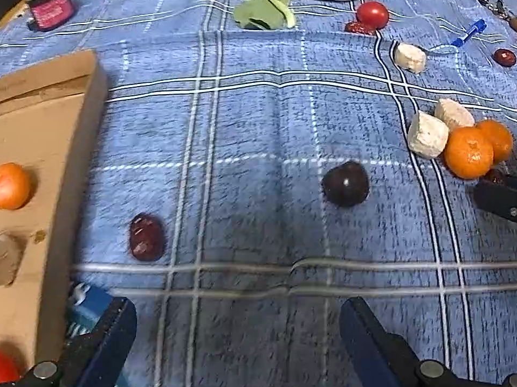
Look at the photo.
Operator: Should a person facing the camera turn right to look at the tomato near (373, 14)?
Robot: no
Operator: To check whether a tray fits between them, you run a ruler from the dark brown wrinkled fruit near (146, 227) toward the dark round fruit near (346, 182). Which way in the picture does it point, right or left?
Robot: right
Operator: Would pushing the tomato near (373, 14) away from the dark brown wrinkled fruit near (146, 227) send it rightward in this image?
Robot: yes
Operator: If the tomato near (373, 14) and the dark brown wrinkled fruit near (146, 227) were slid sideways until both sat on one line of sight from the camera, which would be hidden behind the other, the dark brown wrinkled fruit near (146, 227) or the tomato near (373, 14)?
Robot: the tomato
